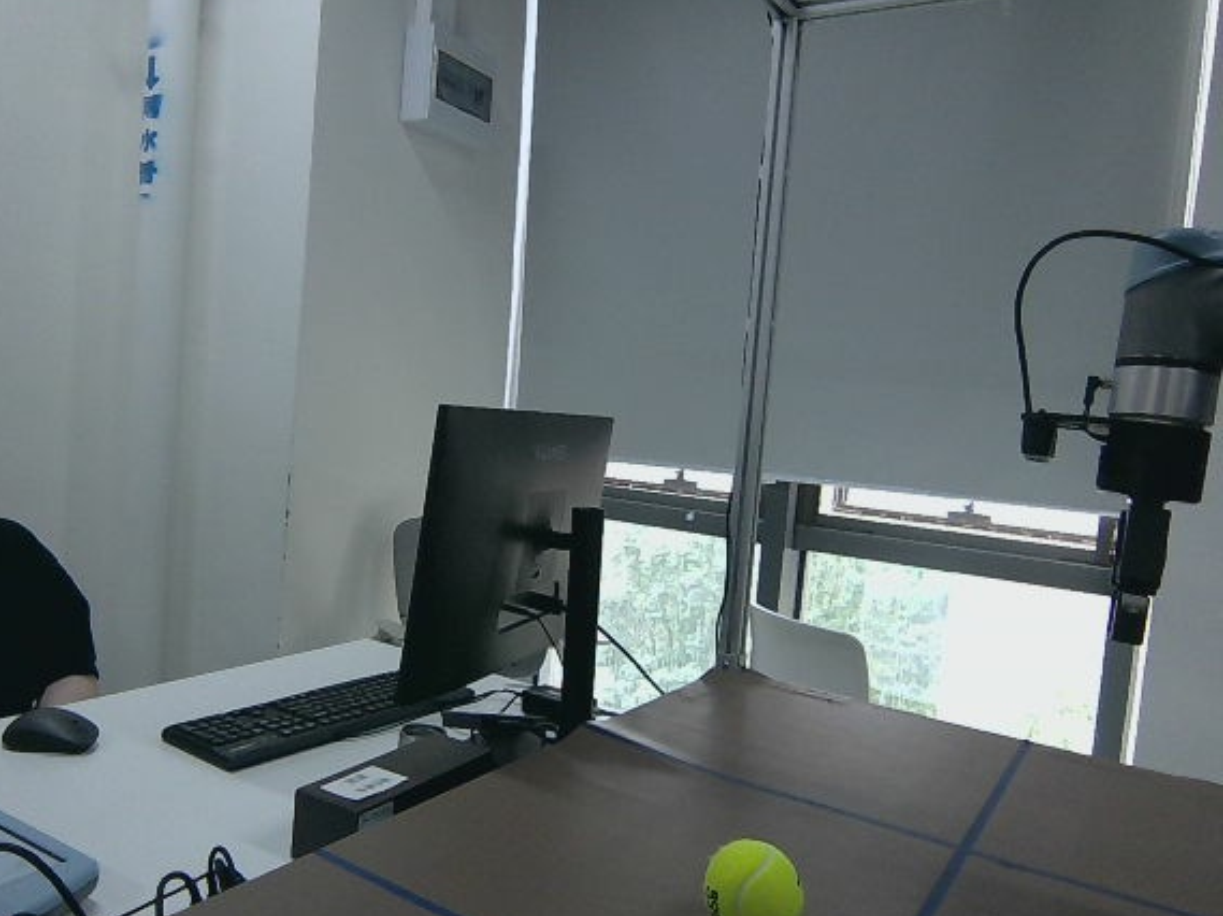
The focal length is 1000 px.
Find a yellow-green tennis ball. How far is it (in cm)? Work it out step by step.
Location: (753, 891)
Opposite edges: (708, 908), (797, 878)
Size in pixels = sqrt((797 - 708)^2 + (908 - 878)^2) = 94 px
True size: about 6.5 cm
Depth = focal length * true size / size in pixels = 1000 * 6.5 / 94 = 69.1 cm
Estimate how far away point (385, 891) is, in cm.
72.1
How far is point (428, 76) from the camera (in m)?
2.63
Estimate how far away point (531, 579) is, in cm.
127.0
